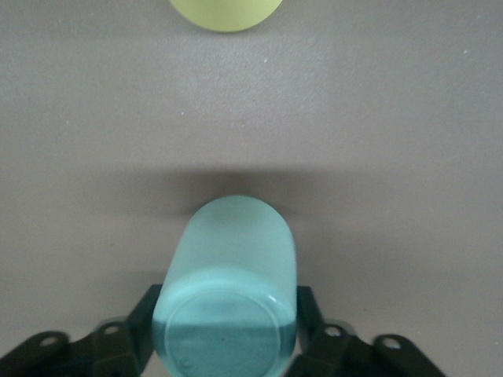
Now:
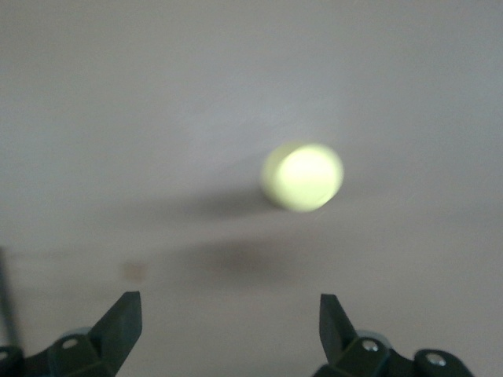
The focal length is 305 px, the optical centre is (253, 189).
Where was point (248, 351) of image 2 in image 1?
[87, 317]
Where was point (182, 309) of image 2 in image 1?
out of view
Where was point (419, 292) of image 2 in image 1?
[425, 258]
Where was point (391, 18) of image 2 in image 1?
out of view
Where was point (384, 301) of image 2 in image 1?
[356, 264]
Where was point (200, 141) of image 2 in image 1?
out of view
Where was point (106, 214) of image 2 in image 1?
out of view
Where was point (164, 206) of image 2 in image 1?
out of view
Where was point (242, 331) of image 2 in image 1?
[78, 279]
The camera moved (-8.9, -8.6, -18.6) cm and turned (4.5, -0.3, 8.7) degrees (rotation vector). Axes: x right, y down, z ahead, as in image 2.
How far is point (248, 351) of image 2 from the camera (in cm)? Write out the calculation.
In image 1: (87, 317)
Lens distortion: small
With the camera's turn undone = (87, 317) rotated by (-4.5, 0.3, -8.7) degrees = (106, 371)
Shift in x = 106 - 248 = -142 px
Pixels from centre = 106 - 253 = -147 px
Depth = (focal length · move right - pixels from centre · move ahead) / shift = (305 · (-8.9) - (-147) · (-18.6)) / (-142) = (-2714.5 - 2734.2) / (-142) = -5448.7 / (-142) = 38.4 cm
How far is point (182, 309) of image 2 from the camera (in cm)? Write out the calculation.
In image 1: out of view, so can't triangulate
Depth by eye ≈ 37.5 cm
